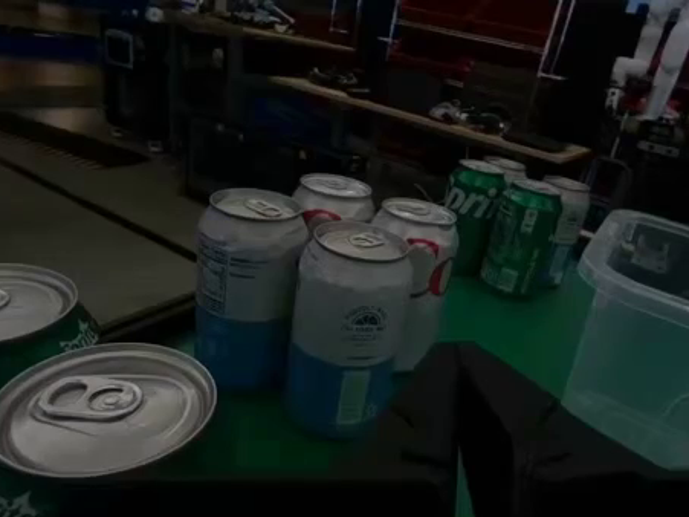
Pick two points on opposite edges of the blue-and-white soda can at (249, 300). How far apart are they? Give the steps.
Real size ~ 13.3 cm
Edge pixels: (246, 388), (255, 190)
Size in the image = sqrt((255 - 246)**2 + (388 - 190)**2) = 198 px
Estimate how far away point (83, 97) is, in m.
4.41
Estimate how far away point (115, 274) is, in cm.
207.7
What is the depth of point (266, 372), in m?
0.33
